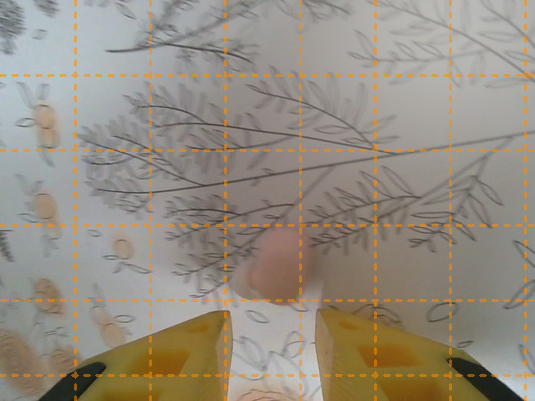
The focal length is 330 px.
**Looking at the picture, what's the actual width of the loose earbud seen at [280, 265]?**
Just about 18 mm.

